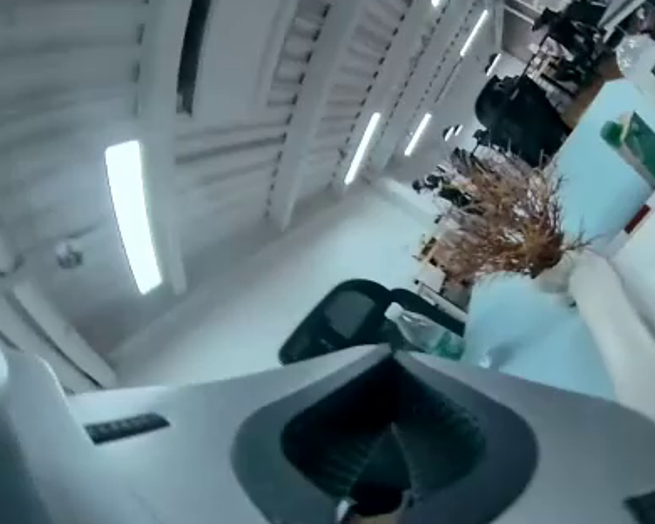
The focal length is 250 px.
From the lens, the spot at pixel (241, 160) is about two hundred seventy-eight centimetres away.
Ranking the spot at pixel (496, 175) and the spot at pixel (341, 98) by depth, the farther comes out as the spot at pixel (341, 98).
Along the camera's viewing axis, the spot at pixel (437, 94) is three hundred sixty-two centimetres out.
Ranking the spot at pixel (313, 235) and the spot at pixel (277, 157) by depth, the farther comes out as the spot at pixel (313, 235).
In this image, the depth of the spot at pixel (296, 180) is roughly three hundred thirty centimetres.
